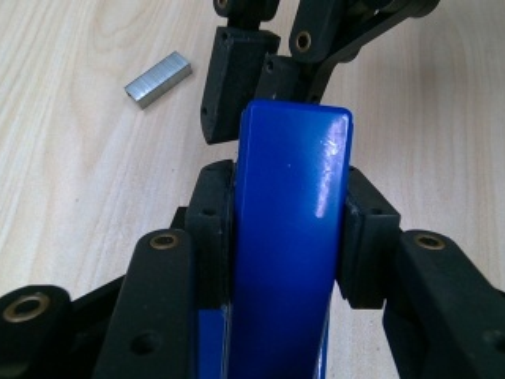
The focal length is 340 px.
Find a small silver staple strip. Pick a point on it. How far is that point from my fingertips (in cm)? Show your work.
Where the fingertips would meet: at (284, 195), depth ≈ 11.2 cm
Small silver staple strip: at (171, 70), depth ≈ 18.3 cm
Ahead = object depth - fingertip depth = 18.3 - 11.2 = 7.1 cm
Right of the fingertips ≈ -5.4 cm
Down from the fingertips ≈ -6.6 cm
Distance = √(ahead² + right² + down²) = √(7.1² + (-5.4)² + (-6.6)²) = 11.1 cm
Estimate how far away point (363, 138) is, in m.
0.176
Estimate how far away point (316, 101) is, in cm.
10.9
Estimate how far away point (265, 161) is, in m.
0.070
